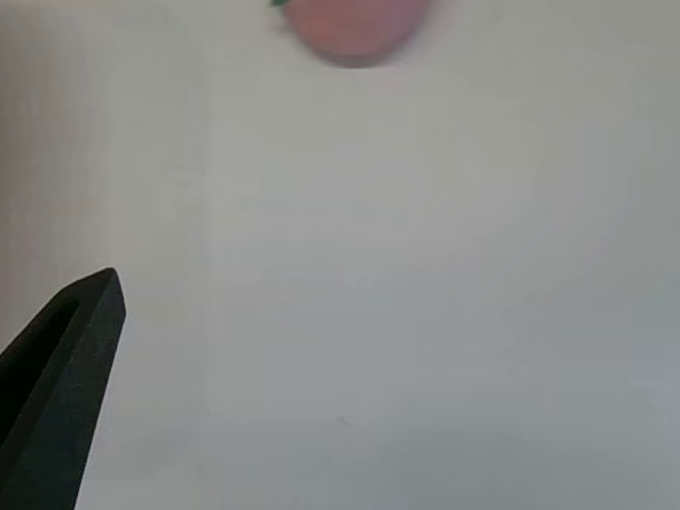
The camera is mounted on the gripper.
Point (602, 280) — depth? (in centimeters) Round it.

around 39 cm

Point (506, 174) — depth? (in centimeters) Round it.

around 39 cm

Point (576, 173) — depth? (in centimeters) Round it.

around 39 cm

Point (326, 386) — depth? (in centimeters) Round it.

around 36 cm

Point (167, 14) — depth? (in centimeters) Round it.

around 38 cm

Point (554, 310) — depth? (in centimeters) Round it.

around 38 cm

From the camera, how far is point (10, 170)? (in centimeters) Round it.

around 36 cm

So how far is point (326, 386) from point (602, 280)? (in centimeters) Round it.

around 15 cm

